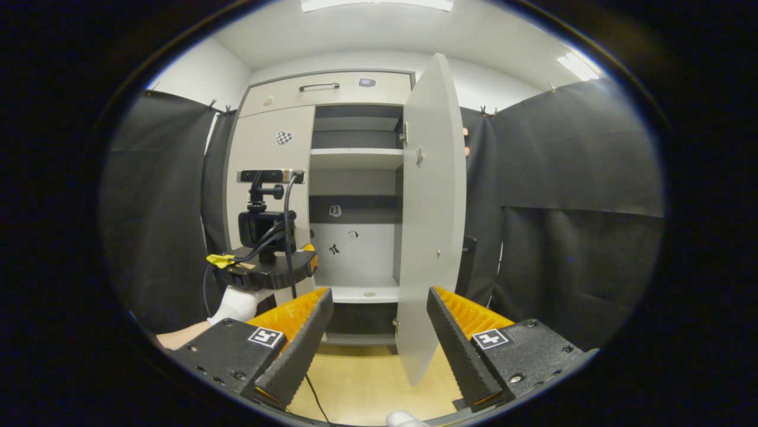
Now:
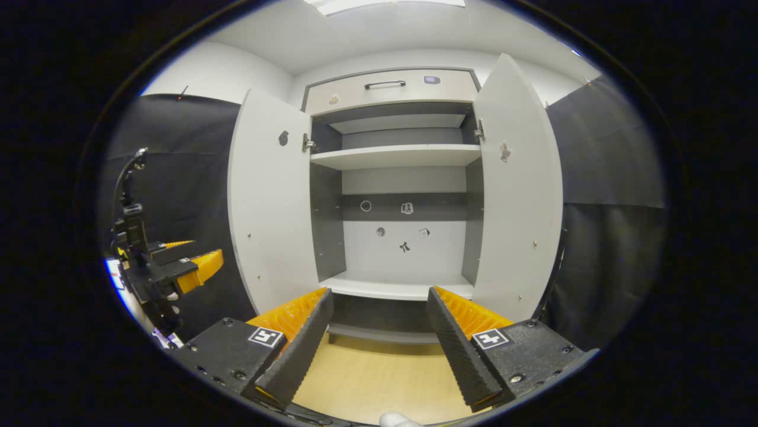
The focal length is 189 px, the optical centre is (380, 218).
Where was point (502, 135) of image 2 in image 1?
[420, 139]
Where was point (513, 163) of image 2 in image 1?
[426, 168]
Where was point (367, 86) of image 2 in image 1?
[302, 88]
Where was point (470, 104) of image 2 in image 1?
[401, 108]
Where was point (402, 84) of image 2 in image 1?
[336, 86]
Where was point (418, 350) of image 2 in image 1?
[359, 351]
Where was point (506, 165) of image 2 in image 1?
[419, 170]
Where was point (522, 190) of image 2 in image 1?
[431, 195]
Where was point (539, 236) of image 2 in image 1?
[444, 245]
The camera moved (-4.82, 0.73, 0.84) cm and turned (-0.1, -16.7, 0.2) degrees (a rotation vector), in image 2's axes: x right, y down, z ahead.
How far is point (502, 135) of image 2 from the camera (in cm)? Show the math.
Same point in image 1: (420, 139)
Lens distortion: too large to triangulate
Depth ≈ 19.4 cm
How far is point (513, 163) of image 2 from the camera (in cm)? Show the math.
Same point in image 1: (426, 168)
Lens distortion: too large to triangulate
Depth ≈ 17.9 cm
